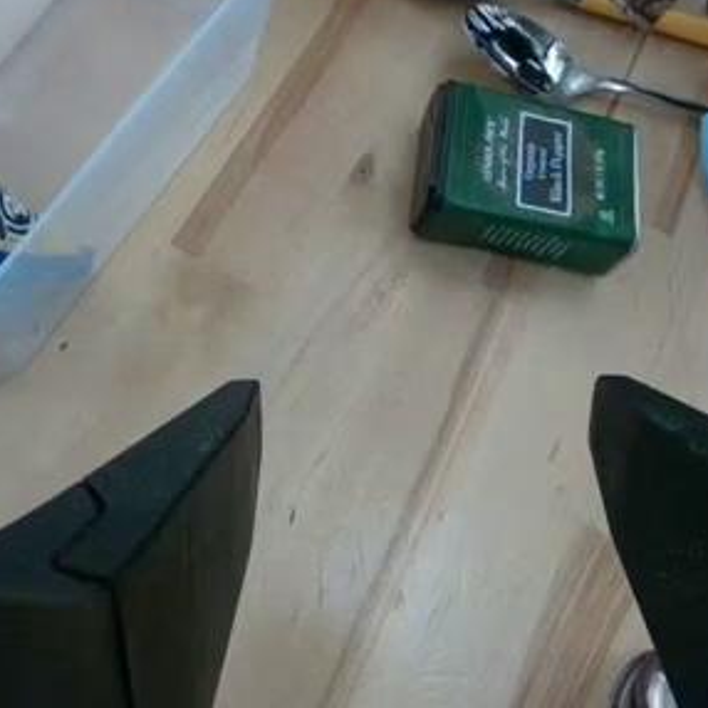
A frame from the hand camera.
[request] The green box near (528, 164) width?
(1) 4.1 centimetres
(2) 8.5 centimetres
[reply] 2
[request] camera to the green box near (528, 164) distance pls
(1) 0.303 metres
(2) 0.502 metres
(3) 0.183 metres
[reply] 1
